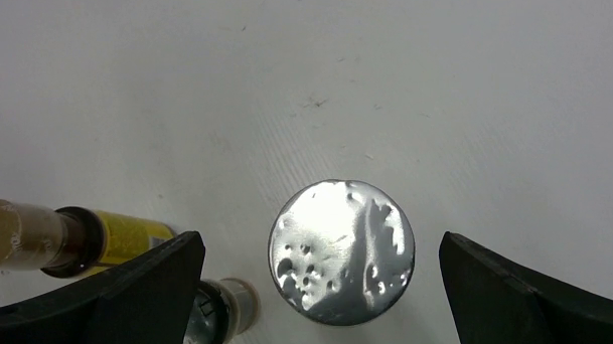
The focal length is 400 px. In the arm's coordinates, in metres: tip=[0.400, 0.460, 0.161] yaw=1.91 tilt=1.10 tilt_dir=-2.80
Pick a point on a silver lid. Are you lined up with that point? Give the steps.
Silver lid: pixel (340, 245)
Spot straight below the gripper: (318, 240)
Error right in the image ≈ 0.008 m
Error up in the image ≈ -0.003 m
Image right, in the arm's axes = (cos(yaw), sin(yaw)) = (cos(1.91), sin(1.91)) = (-0.333, 0.943)
Image up, in the arm's axes = (-sin(yaw), cos(yaw)) = (-0.943, -0.333)
Move = error right * image right + error up * image up = 0.008 * (-0.333, 0.943) + (-0.003) * (-0.943, -0.333) = (0.000, 0.009) m
Target = tip + move = (0.400, 0.460) + (0.000, 0.009) = (0.400, 0.469) m
Length of the move = sqrt(0.000^2 + 0.009^2) = 0.009 m
Lined up (within 0.02 m)? 0.009 < 0.02, so yes
